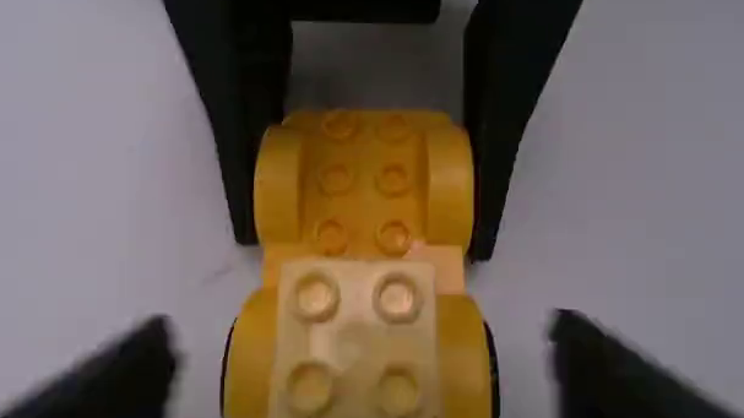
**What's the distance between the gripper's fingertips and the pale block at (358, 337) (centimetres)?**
0.4 cm

